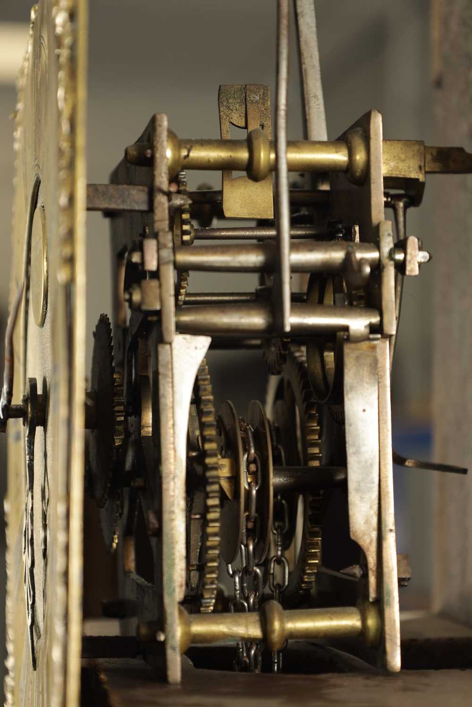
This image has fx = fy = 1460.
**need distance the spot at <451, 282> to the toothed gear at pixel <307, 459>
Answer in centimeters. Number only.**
14.6

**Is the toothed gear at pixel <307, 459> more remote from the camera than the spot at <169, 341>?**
yep

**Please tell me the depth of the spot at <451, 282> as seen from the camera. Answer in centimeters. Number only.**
54.4

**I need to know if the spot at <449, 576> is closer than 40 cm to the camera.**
nope

